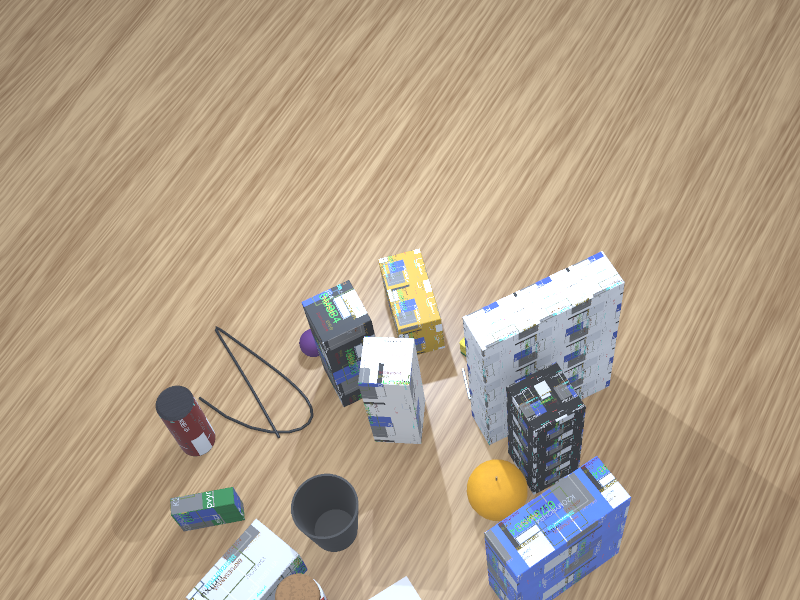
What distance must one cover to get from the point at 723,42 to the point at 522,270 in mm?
569

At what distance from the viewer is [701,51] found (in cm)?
192.7

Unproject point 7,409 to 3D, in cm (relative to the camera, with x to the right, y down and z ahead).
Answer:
(-59.3, 16.5, 170.8)

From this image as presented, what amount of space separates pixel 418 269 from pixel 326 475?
342 mm

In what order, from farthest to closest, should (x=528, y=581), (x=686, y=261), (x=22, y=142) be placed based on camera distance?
(x=22, y=142) > (x=686, y=261) > (x=528, y=581)

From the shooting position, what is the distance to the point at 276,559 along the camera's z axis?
147.8 centimetres

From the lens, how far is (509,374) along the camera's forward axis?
1.44 m

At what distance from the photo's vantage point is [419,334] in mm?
1635

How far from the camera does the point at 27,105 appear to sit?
79.21 inches

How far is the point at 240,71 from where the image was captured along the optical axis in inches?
78.90

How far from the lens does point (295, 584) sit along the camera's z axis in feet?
4.64

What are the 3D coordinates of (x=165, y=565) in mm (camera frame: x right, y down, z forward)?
(-324, 367, 1561)

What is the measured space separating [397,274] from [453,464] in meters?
0.29

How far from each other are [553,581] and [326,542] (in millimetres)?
298

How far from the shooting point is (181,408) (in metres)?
1.53

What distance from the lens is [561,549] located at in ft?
4.32

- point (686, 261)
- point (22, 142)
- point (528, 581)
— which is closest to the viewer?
point (528, 581)

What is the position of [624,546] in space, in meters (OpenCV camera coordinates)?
(0.301, 0.330, 1.514)

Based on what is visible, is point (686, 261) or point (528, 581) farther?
point (686, 261)

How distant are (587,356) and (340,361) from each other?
333 mm

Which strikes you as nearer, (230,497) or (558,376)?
(558,376)

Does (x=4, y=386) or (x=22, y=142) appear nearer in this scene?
(x=4, y=386)

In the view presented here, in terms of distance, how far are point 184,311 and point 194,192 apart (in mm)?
228
